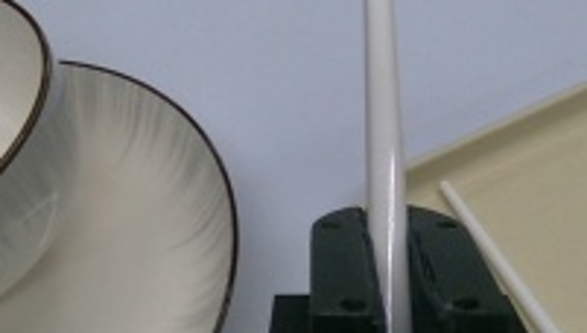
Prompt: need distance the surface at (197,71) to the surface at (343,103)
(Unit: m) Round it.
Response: Estimated: 0.07 meters.

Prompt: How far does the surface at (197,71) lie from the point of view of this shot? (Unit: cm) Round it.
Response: It's roughly 28 centimeters from the lens.

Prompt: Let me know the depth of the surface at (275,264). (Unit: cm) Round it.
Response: 22 centimeters, roughly.

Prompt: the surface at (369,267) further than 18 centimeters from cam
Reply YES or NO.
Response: NO

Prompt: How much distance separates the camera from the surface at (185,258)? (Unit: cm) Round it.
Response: About 21 centimeters from the camera.

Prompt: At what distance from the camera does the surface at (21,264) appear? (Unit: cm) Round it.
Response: About 18 centimeters.

